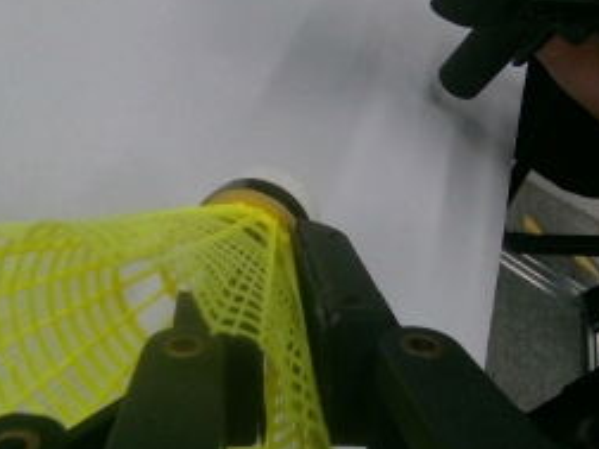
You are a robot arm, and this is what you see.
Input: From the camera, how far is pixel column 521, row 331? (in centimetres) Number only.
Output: 128.6
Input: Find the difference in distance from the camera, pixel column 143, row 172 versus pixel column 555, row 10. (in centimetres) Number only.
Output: 2.4
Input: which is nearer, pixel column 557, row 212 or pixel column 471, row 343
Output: pixel column 471, row 343
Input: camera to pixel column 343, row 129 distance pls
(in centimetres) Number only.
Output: 24.5
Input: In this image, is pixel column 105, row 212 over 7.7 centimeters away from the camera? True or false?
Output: true
